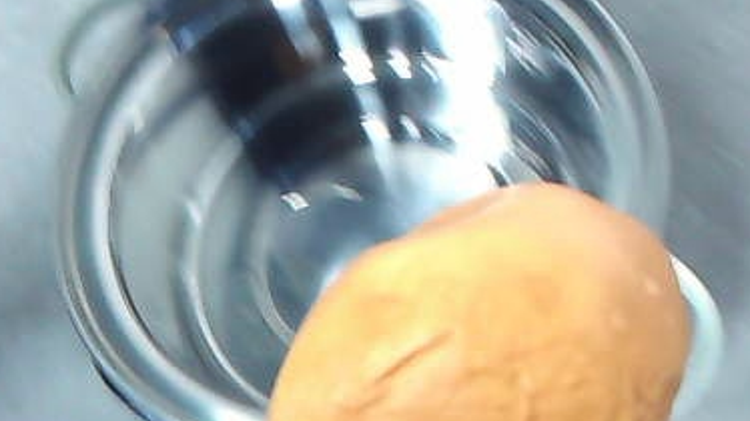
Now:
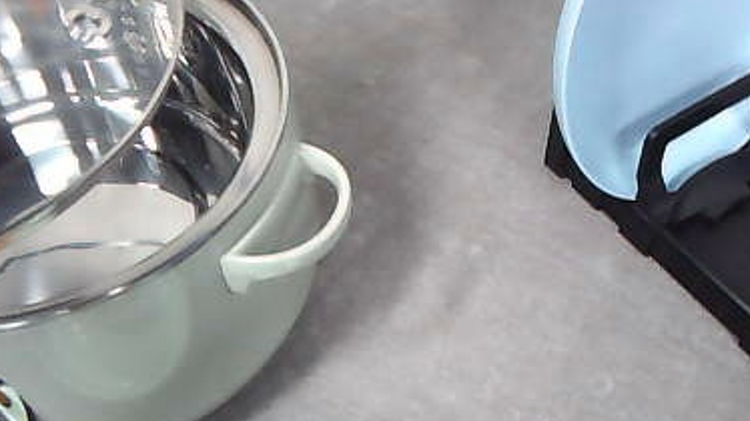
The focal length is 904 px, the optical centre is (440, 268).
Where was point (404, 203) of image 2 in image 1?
[740, 227]
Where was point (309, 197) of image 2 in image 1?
hidden
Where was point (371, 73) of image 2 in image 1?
[725, 31]
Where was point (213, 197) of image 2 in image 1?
hidden
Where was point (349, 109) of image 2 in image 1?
[691, 82]
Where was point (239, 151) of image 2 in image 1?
hidden
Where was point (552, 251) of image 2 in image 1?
out of view
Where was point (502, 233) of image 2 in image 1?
out of view
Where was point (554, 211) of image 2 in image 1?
out of view
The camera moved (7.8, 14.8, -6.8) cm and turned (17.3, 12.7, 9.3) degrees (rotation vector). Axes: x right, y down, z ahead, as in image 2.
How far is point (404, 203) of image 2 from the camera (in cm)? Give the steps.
In image 1: (740, 227)
Lens distortion: small
Without the rotation = (740, 227) rotated by (-17.3, -12.7, -9.3) degrees = (546, 469)
Disparity in y = 469 - 203 = 266 px
Pixels from centre = 469 - 268 = 201 px
Depth = (focal length · move down - pixels from centre · move ahead) / disparity = (904 · 14.8 - 201 · (-6.8)) / 266 = (13379.2 - (-1366.8)) / 266 = 14746 / 266 = 55.4 cm
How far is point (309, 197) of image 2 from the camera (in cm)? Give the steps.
In image 1: hidden, so can't triangulate
Depth ≈ 42.1 cm
